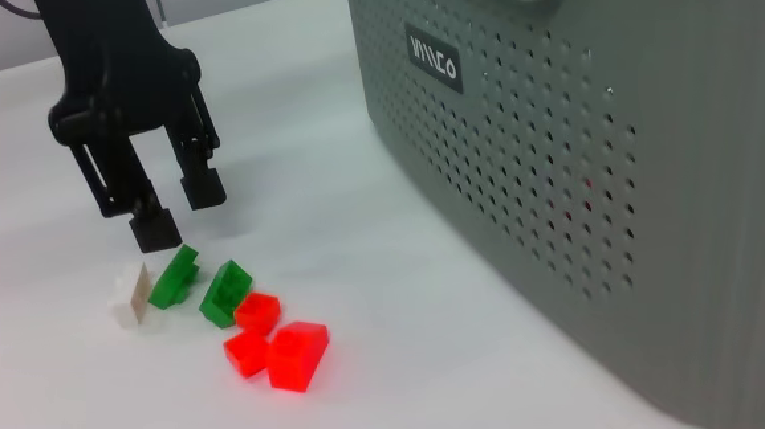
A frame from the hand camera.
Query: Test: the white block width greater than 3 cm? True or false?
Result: False.
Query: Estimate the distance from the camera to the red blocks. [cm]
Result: 35.2 cm.
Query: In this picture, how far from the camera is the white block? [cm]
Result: 39.9 cm.
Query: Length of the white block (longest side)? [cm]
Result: 3.6 cm.
